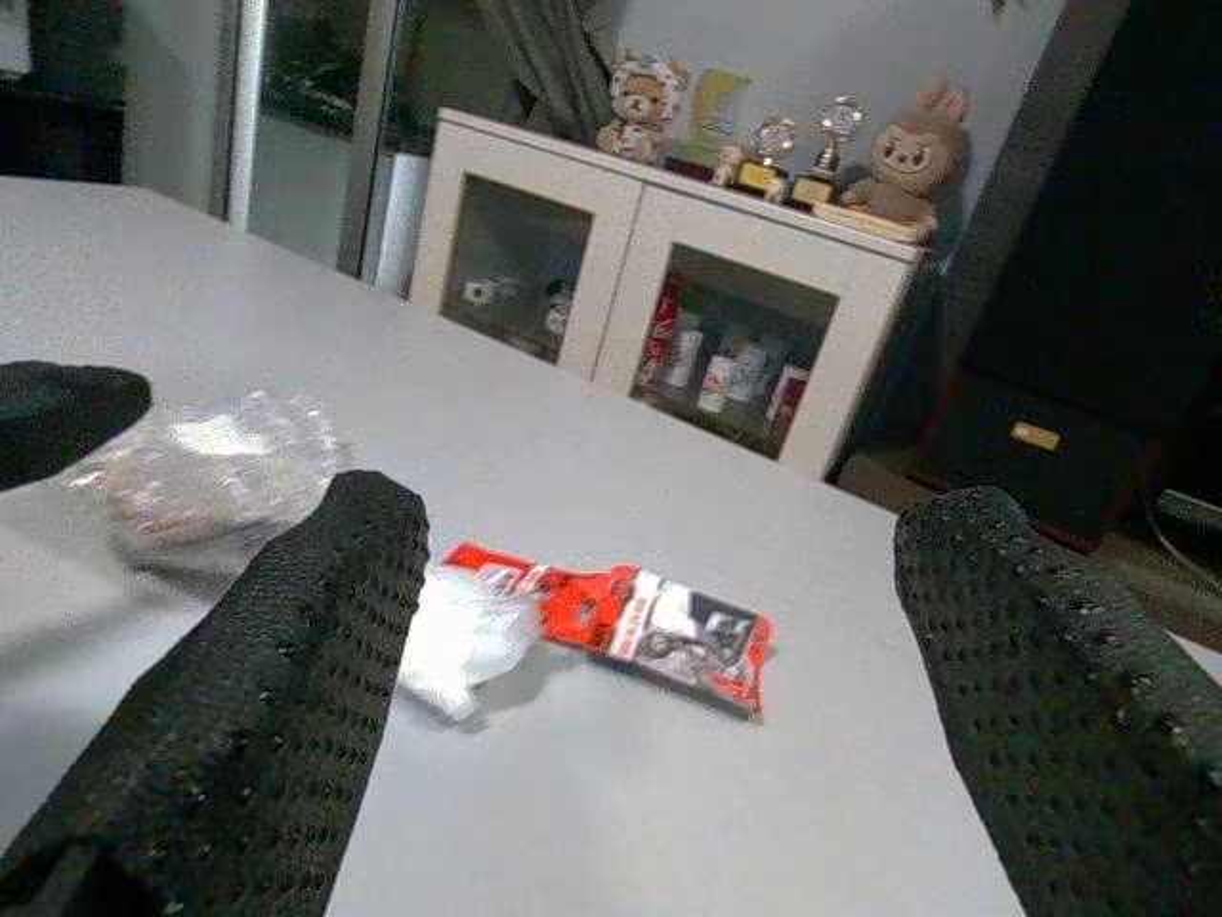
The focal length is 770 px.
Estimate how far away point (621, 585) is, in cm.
36.7
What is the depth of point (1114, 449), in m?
0.861
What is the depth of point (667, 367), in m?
1.114
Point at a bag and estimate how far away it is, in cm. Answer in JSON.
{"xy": [199, 478], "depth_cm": 30.2}
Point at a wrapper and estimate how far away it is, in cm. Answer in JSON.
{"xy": [640, 618], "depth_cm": 35.9}
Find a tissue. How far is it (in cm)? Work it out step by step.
Position in the image: (459, 640)
Endpoints: (448, 717), (488, 575)
Size in the image = sqrt((488 - 448)^2 + (717 - 575)^2) = 148 px
Physical size ≈ 5.4 cm
Distance from the camera = focal length * physical size / size in the image = 770 * 5.4 / 148 = 28.1 cm
